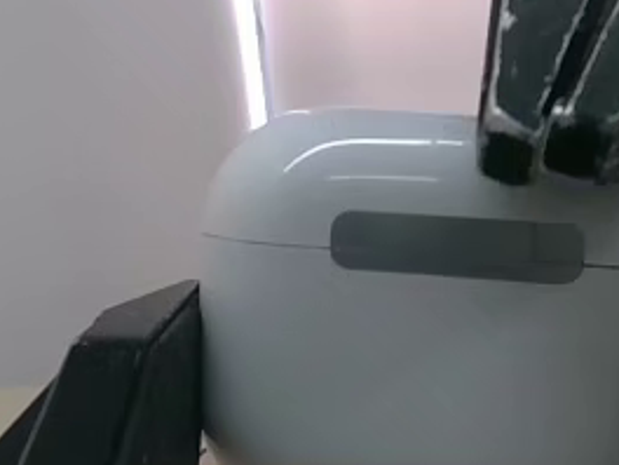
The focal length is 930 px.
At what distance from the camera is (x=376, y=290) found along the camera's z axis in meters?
0.089

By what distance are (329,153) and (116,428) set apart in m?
0.034

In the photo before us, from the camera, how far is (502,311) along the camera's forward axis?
87 mm

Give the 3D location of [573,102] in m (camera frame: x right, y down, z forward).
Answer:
(0.021, -0.010, 0.072)

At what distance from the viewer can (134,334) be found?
3.26 inches

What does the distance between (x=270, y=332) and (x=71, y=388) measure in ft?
0.074

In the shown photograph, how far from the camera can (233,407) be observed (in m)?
0.093

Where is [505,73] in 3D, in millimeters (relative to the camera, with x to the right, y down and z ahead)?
(16, -13, 78)

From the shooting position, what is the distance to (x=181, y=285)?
0.101 meters

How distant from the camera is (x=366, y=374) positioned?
90mm

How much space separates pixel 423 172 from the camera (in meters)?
0.087

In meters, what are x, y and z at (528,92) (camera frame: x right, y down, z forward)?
(0.018, -0.011, 0.075)

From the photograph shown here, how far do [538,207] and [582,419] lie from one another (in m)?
0.021

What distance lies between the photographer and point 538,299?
87mm

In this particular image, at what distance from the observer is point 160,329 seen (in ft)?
0.279

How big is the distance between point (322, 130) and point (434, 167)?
0.012 m
